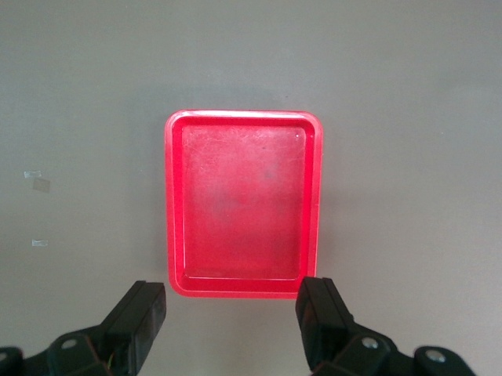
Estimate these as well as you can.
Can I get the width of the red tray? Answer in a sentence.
I'd put it at 10.4 inches.
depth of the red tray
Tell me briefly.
21.4 inches.
